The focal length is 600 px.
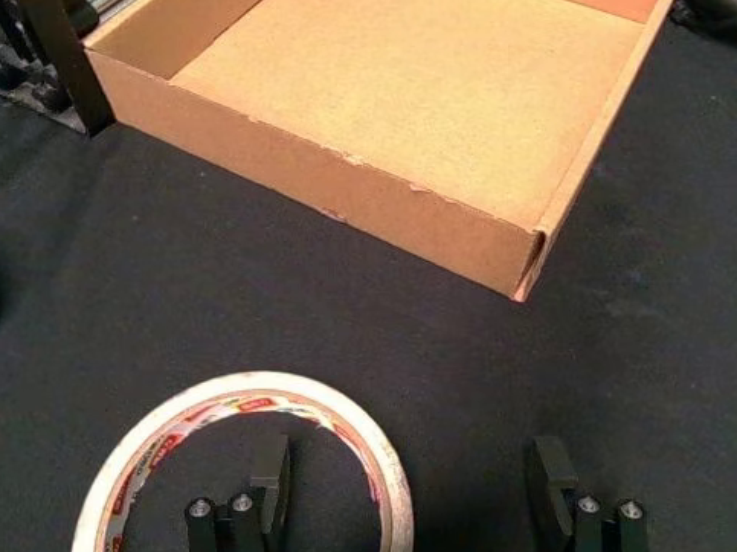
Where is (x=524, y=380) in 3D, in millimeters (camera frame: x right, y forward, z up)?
(52, 198, -35)

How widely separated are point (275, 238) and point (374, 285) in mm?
44

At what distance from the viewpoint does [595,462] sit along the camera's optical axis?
0.595 feet

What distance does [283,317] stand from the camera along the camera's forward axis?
213 millimetres

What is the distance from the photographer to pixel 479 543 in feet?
0.556

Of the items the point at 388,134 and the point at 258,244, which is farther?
the point at 388,134

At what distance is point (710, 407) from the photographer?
0.190 m

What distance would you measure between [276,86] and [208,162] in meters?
0.055

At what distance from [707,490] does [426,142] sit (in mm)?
167

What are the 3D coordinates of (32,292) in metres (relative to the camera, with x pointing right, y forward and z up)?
(-0.122, 0.222, -0.006)

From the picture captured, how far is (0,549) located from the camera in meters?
0.173

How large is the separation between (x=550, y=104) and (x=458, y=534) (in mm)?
192

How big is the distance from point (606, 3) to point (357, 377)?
24.7cm

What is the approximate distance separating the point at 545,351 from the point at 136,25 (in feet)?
0.703

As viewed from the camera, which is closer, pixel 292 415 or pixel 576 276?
pixel 292 415

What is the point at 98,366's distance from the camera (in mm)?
204

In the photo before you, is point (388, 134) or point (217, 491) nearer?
point (217, 491)

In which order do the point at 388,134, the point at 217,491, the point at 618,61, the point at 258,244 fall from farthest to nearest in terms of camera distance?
1. the point at 618,61
2. the point at 388,134
3. the point at 258,244
4. the point at 217,491

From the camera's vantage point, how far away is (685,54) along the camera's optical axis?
294 mm

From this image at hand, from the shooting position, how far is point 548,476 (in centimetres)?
16.0

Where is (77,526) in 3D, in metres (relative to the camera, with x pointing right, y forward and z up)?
(-0.084, 0.175, -0.073)

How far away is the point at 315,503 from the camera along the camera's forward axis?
0.583ft

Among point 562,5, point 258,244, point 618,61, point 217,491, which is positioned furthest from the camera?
point 562,5
